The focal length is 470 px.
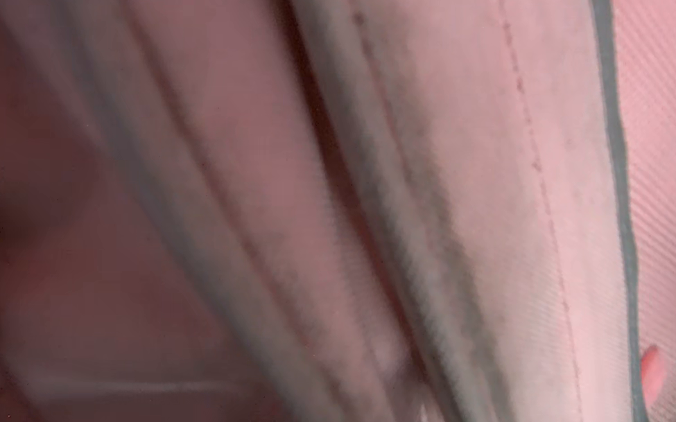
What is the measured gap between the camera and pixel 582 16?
0.065 meters

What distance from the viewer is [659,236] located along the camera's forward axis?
10.8 centimetres

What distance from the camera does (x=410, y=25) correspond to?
0.052m

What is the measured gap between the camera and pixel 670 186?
0.105 m

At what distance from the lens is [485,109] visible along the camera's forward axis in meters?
0.061

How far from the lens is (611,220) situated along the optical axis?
0.085 metres

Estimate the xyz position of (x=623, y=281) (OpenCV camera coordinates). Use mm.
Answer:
(61, 14, 93)

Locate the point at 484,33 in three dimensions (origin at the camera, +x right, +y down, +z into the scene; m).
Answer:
(0.019, -0.021, 0.056)

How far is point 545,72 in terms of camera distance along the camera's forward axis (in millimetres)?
64

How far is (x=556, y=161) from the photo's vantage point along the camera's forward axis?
0.071 meters

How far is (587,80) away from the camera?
6.9 centimetres
